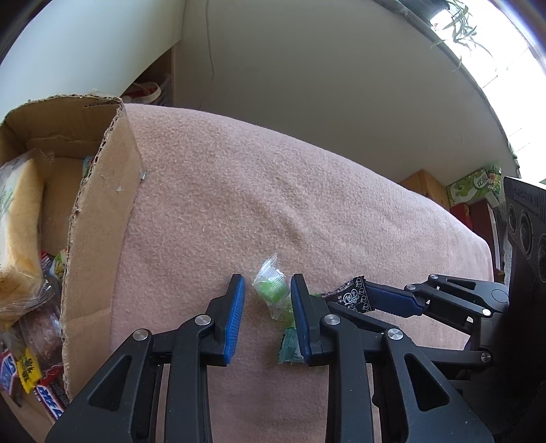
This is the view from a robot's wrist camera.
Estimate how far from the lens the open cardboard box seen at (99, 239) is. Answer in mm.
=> Maybe 72 mm.
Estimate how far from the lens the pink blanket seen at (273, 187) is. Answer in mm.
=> Maybe 145 mm.
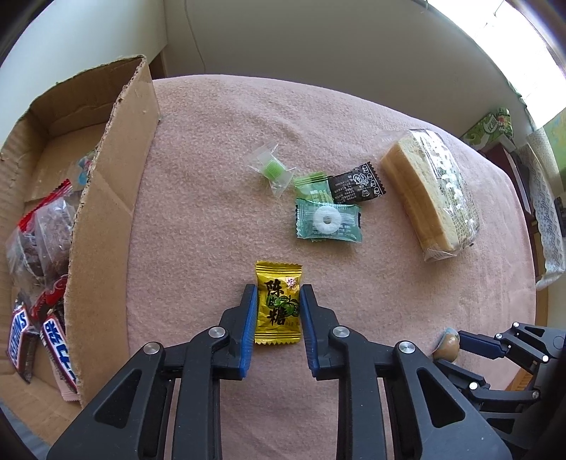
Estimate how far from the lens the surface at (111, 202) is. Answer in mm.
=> Maybe 87 mm.
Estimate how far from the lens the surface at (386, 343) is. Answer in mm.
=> Maybe 141 mm.
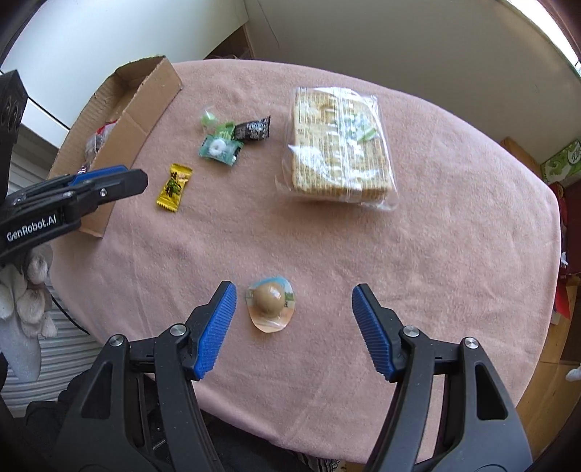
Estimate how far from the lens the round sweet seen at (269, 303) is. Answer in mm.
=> Maybe 164 mm.
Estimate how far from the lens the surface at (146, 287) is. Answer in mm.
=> Maybe 186 mm.
